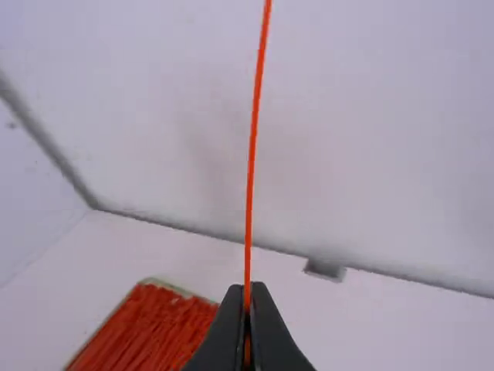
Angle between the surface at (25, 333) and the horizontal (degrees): 0
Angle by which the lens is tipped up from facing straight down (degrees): 57
